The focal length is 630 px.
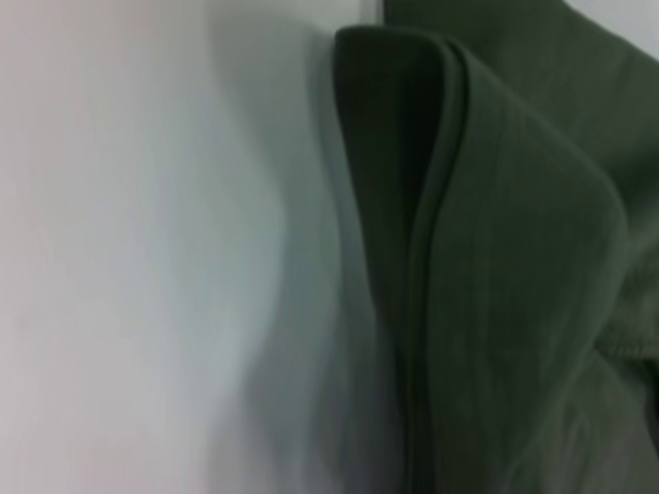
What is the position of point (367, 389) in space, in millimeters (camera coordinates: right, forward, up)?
(16, 227, -50)

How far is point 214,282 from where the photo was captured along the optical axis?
18.9 cm

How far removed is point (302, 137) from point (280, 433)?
9.8cm

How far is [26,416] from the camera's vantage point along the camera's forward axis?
0.498ft

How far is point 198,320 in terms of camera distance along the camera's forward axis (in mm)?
185

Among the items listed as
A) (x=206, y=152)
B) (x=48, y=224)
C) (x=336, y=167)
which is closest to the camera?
(x=48, y=224)

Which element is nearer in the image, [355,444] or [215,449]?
[215,449]

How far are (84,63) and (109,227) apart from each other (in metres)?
0.044

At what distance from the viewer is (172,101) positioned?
0.184 metres

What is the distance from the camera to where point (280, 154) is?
0.208 meters

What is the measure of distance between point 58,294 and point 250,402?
67 mm

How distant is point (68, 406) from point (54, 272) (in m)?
0.034

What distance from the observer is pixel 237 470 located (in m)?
0.189

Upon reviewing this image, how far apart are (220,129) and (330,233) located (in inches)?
2.10

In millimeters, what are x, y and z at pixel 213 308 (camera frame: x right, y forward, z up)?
(-33, 188, -17)

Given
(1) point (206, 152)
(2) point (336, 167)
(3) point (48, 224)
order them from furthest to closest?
(2) point (336, 167), (1) point (206, 152), (3) point (48, 224)

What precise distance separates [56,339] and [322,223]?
95mm

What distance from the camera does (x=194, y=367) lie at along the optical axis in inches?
7.20

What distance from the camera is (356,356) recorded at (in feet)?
0.736

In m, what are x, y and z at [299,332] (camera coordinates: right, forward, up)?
(-0.008, 0.208, -0.027)

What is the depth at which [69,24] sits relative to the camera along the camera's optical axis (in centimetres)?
16.5

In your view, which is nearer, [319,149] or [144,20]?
[144,20]

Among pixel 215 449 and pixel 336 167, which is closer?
pixel 215 449
